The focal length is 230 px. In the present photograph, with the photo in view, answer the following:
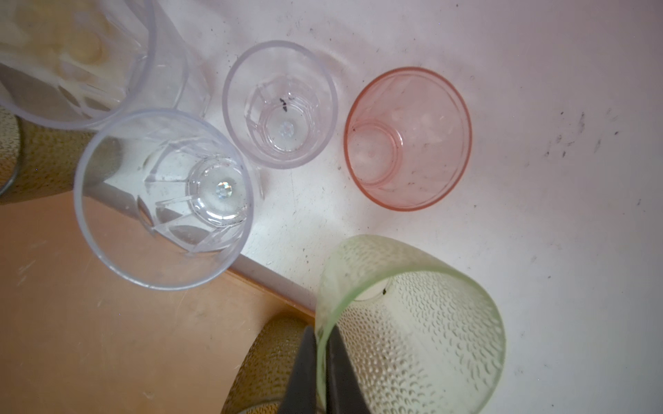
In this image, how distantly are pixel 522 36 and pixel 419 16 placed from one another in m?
0.09

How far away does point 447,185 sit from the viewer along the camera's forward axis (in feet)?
0.45

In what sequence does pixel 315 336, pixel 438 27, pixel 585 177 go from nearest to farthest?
1. pixel 315 336
2. pixel 438 27
3. pixel 585 177

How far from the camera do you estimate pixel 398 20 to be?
0.635ft

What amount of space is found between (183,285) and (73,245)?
0.16 m

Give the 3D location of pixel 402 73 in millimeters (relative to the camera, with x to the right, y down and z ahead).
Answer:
(46, -67, 125)

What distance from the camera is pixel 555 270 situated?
0.23 meters

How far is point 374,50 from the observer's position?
0.20 m

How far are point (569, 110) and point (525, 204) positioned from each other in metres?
0.09

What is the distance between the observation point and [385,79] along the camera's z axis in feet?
0.42

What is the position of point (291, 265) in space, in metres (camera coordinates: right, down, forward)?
(-0.024, 0.050, 0.212)

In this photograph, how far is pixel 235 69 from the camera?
124mm

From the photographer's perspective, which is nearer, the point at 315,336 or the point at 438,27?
the point at 315,336

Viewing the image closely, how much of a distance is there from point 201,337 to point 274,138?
0.18m

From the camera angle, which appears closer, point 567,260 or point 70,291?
point 70,291

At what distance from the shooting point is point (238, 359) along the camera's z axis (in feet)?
0.71

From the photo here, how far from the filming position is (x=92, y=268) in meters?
0.20

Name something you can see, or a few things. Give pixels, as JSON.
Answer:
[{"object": "pale green dimpled tumbler", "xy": [424, 323]}]
